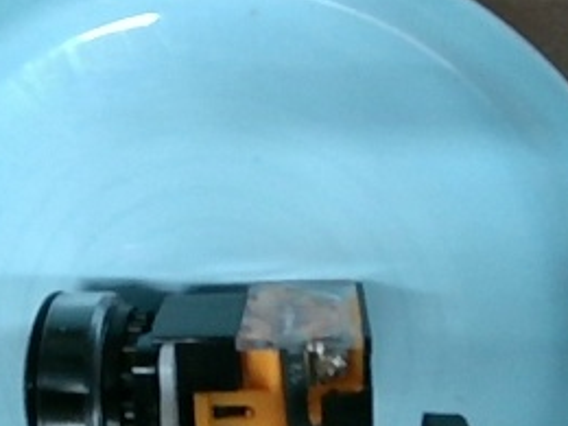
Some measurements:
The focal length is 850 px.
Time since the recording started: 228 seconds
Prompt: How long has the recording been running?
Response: The recording has been running for 228 seconds.

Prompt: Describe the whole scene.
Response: A black and orange electrical component, possibly a switch, lies on its side on a glossy light blue plate. It has a round black end, a clear cover and metal screw terminals. A small dark shape pokes in at the bottom edge, and a brown surface shows in the top right corner.

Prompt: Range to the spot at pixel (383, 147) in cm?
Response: 17.5

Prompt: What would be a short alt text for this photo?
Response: Black and orange electrical part on a light blue plate

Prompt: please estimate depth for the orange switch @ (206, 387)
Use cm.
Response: 15.9

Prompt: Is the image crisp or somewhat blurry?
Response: Somewhat blurry

